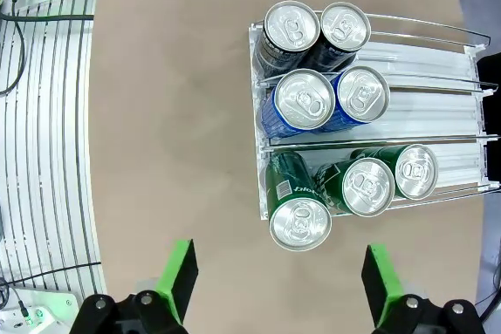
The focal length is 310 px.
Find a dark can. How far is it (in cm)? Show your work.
Pixel: (291, 24)
Endpoints: (262, 34), (308, 49)
Size in pixels = √((308 - 262)² + (49 - 34)²) = 48 px
Real size ≈ 4.4 cm
Distance from the camera = focal length × real size / size in pixels = 310 × 4.4 / 48 = 28.4 cm
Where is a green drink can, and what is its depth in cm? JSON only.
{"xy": [411, 162], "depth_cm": 27.1}
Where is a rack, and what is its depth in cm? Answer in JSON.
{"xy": [435, 110], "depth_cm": 42.4}
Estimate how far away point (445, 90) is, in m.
0.428
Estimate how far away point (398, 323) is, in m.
0.082
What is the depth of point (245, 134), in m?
0.388
